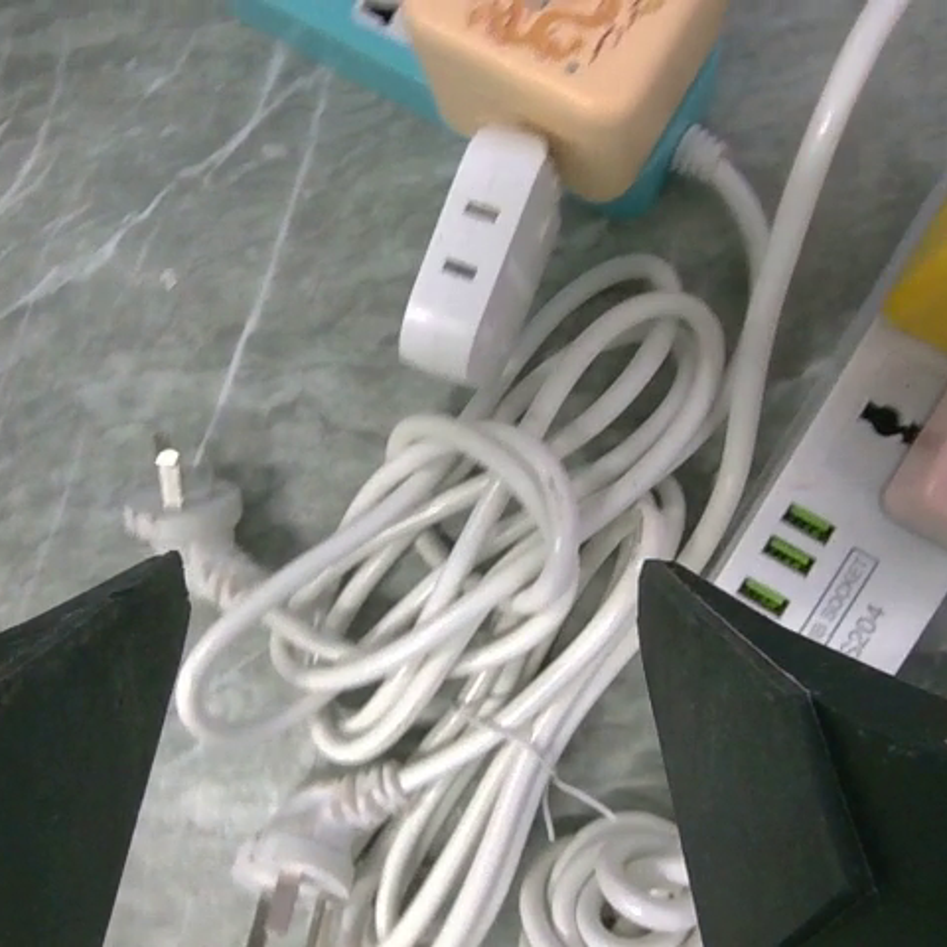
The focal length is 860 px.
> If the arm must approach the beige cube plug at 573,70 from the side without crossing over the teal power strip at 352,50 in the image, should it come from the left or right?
Right.
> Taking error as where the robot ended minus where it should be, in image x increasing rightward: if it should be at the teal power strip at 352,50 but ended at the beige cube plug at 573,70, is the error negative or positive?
Positive.
